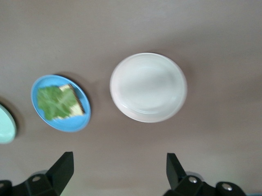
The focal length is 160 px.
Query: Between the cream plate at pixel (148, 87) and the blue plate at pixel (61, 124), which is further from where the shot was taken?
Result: The blue plate
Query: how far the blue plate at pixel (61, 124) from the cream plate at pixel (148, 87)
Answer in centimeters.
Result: 32.0cm
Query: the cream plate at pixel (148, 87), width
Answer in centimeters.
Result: 20.4cm
